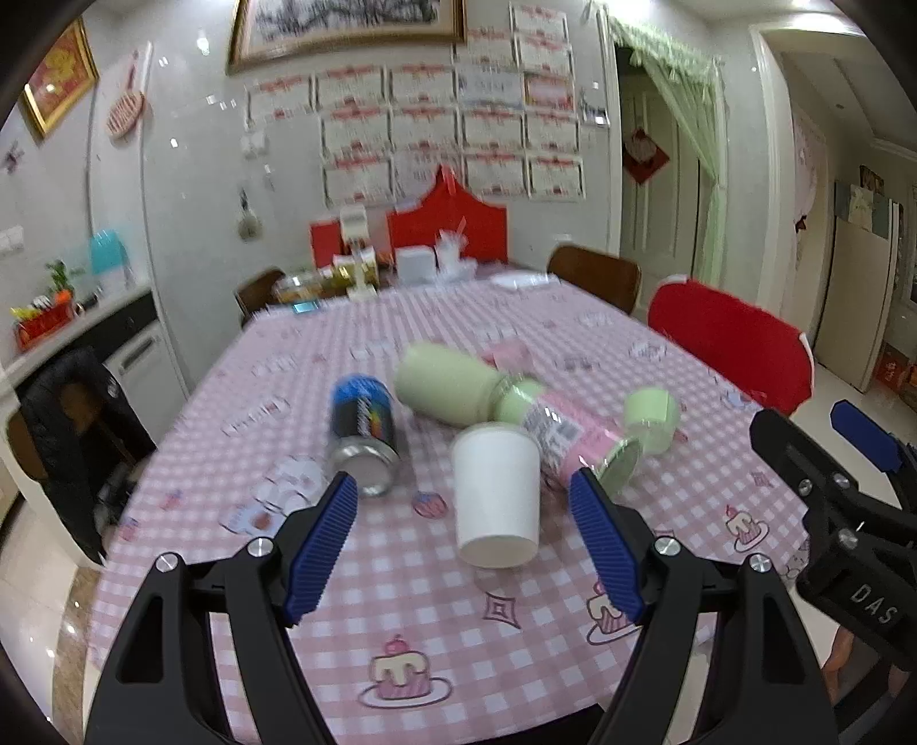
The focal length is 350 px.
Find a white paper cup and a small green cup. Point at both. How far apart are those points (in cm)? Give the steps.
White paper cup: at (496, 493), depth ≈ 22.4 cm
Small green cup: at (654, 419), depth ≈ 29.2 cm
Difference across the image ≈ 16.0 cm
Depth difference = 29.2 - 22.4 = 6.8 cm
Distance = √(difference across the image² + depth difference²) = √(16.0² + 6.8²) = 17.4 cm
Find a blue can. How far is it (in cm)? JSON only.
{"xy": [364, 430], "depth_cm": 27.5}
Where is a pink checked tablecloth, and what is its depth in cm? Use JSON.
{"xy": [402, 585], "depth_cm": 21.8}
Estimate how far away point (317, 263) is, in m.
1.115
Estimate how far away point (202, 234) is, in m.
1.042
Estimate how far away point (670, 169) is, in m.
1.675
